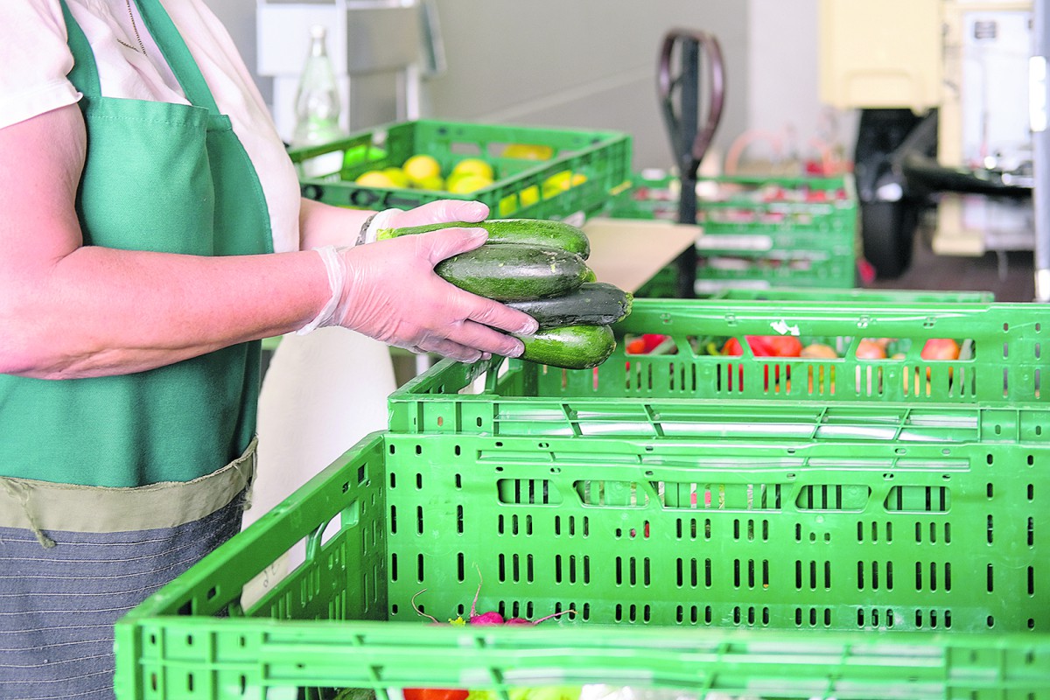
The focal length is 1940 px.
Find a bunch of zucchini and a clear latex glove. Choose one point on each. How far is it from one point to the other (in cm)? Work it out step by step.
Bunch of zucchini: at (539, 285), depth ~ 169.9 cm
Clear latex glove: at (419, 293), depth ~ 164.9 cm
Offset across the image ~ 10.2 cm
Depth offset = 169.9 - 164.9 = 5.0 cm
Straight-line distance = sqrt(offset across the image**2 + depth offset**2) = sqrt(10.2**2 + 5.0**2) = 11.4 cm
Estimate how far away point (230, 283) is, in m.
1.566
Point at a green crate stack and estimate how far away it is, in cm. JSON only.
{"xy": [766, 381], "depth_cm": 207.8}
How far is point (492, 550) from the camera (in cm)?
165.2
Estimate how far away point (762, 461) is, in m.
1.608
